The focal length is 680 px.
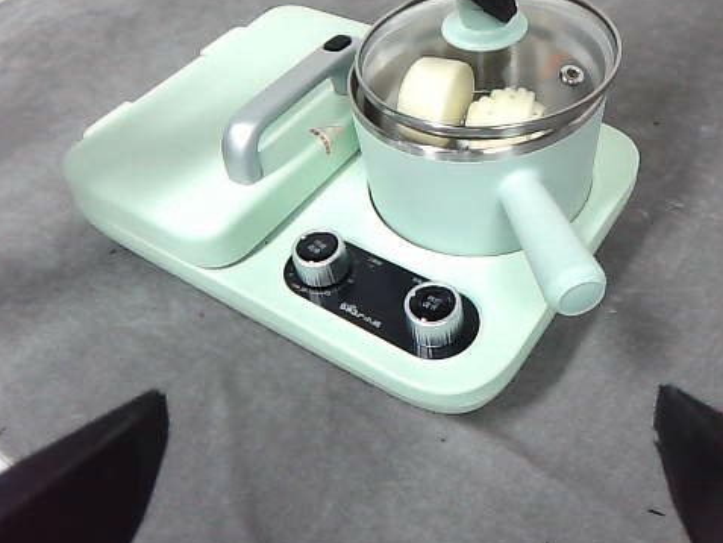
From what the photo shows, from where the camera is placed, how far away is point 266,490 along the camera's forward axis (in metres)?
0.405

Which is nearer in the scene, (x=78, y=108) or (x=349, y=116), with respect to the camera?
(x=349, y=116)

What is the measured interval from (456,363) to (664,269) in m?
0.186

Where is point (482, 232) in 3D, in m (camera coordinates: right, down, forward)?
(0.072, -0.023, 0.404)

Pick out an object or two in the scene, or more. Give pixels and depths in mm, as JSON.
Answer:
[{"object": "steamer", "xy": [444, 196], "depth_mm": 388}, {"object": "ridged bun", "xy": [505, 109], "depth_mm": 414}, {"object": "roll", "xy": [432, 87], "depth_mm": 423}]

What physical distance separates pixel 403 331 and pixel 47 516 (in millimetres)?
306

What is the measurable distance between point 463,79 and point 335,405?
0.722ft

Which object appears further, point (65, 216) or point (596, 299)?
point (65, 216)

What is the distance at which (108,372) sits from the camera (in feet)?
1.577

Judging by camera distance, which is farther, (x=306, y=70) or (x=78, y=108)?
(x=78, y=108)

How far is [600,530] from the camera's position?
14.12 inches

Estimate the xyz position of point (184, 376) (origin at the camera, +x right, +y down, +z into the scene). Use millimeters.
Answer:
(-117, 70, 467)

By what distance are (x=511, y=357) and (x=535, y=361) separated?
6.5cm

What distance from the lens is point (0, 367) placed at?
49.8 centimetres

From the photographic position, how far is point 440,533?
1.221 ft

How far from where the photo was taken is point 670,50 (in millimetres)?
619

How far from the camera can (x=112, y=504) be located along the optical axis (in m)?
0.108

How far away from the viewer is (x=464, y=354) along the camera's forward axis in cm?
37.8
